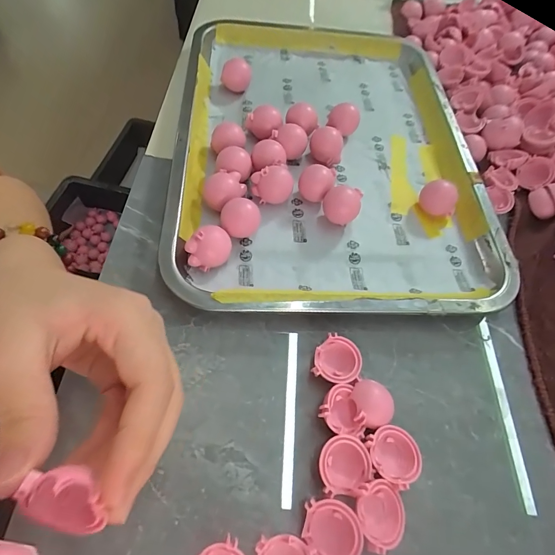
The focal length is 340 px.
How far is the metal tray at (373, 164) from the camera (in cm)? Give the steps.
Edges: (159, 268), (519, 268)
Actual span ≈ 34.0 cm
Apparent span = 519 - 159 = 360 px
Distance from the camera = focal length × actual span / apparent span = 340 × 34.0 / 360 = 32.1 cm
